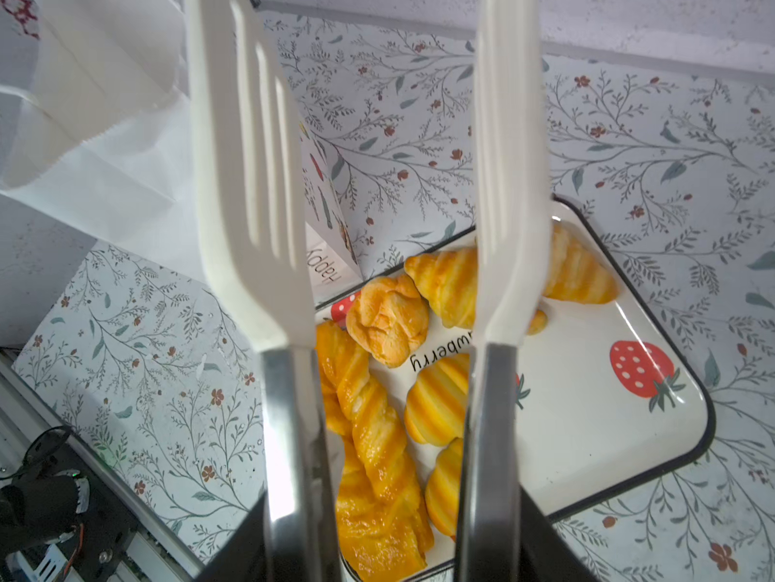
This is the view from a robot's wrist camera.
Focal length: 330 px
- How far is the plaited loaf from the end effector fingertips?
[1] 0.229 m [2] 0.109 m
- [1]
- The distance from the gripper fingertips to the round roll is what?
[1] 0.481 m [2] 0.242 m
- [2]
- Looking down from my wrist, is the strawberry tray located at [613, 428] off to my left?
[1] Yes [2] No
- [2]
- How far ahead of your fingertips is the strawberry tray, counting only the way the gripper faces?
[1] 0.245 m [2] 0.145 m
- [2]
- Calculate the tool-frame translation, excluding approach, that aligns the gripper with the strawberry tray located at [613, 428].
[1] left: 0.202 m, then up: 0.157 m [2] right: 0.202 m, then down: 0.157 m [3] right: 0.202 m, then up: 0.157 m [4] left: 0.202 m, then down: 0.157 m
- [2]
